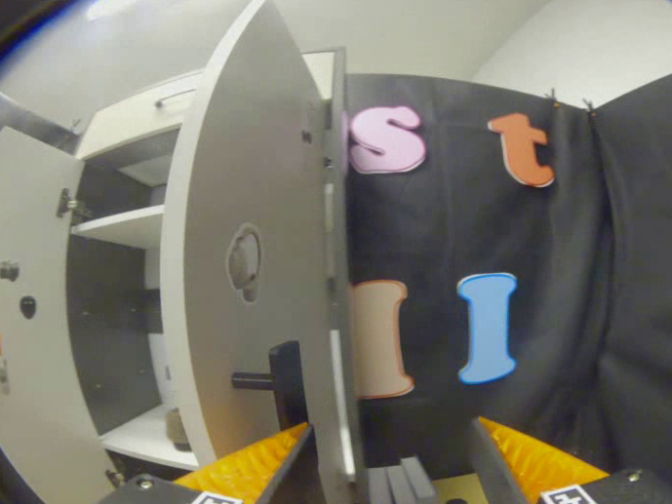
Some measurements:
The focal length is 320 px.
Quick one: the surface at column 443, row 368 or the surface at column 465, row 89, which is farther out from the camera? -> surface at column 465, row 89
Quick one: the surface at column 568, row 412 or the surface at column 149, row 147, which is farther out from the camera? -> surface at column 568, row 412
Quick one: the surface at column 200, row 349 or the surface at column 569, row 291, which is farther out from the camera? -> surface at column 569, row 291
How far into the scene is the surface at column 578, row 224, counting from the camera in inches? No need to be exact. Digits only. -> 28
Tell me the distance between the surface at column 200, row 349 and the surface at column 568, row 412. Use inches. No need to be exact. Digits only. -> 41
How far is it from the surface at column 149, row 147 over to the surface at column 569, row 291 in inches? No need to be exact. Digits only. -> 41
